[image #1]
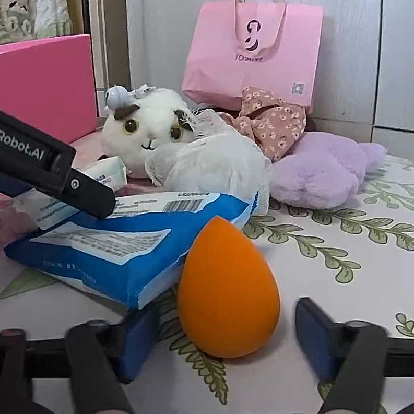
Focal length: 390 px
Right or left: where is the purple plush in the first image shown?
right
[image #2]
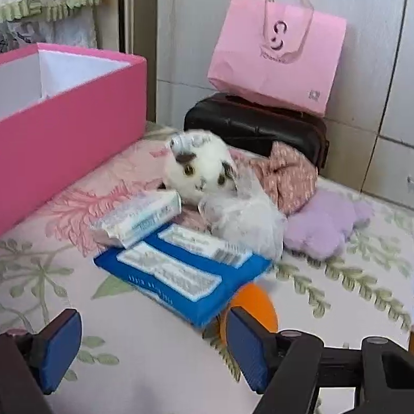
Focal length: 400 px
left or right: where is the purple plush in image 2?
right
